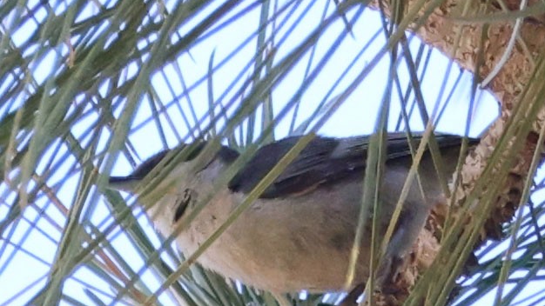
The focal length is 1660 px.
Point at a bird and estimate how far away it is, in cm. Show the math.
Position in the image: (293, 208)
Edge pixels: (111, 187), (445, 197)
Apparent size = sqrt((445 - 111)^2 + (197 - 187)^2) = 334 px
Physical size: about 9.0 cm
Distance from the camera = focal length * physical size / apparent size = 1660 * 9.0 / 334 = 44.7 cm
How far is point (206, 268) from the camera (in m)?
0.411
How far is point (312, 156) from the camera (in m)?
0.474
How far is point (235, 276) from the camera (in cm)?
41.1
